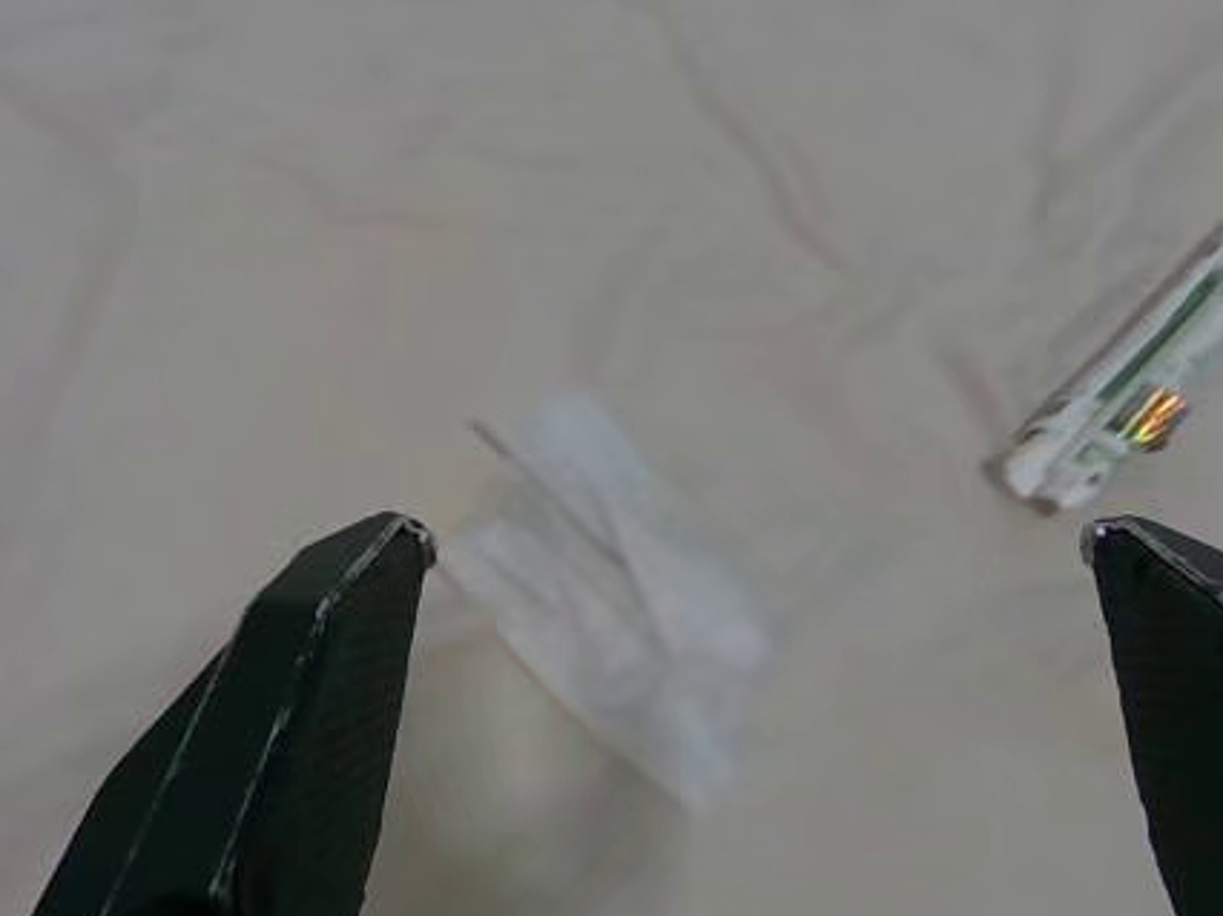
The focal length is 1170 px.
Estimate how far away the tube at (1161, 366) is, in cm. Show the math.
Actual size ≈ 3.1 cm
Endpoints: (1120, 325), (1188, 392)
Size in pixels = √((1188 − 1120)² + (392 − 325)²) = 95 px
Depth = focal length × actual size ÷ size in pixels = 1170 × 3.1 ÷ 95 = 38.2 cm
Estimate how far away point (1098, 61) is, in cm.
45.9
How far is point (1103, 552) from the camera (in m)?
0.110
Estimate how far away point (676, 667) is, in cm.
33.3
